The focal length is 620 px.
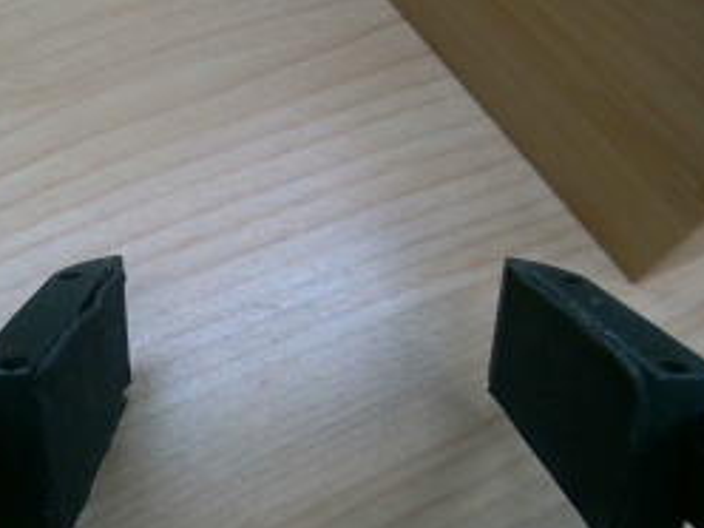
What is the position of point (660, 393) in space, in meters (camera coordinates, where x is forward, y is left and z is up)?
(0.068, -0.031, -0.013)

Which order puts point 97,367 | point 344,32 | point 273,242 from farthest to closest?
1. point 344,32
2. point 273,242
3. point 97,367

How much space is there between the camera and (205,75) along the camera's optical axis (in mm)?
147

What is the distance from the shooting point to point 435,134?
0.150 metres

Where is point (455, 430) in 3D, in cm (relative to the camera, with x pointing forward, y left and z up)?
(11.2, -1.8, -2.9)

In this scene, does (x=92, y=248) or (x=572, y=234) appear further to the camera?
(x=572, y=234)

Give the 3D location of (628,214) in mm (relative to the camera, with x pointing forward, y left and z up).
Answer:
(131, -53, 10)

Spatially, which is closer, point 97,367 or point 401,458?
point 97,367

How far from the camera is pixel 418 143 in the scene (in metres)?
0.147

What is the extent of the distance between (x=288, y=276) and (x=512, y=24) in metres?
0.074

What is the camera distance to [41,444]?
0.198 ft

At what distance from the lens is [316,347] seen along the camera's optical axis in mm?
115

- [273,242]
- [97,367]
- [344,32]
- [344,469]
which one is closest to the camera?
[97,367]

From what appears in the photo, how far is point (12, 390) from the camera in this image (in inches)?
2.31

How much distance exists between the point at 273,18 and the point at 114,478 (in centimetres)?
12.2

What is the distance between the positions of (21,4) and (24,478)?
13.7 centimetres

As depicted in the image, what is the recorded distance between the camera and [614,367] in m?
0.072

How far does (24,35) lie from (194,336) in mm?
94

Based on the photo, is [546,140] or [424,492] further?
[546,140]

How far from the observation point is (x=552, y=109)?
13.9 centimetres

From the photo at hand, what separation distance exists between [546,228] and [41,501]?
0.113 m

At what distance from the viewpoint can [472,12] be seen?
14.9 cm

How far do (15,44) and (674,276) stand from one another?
0.160 m
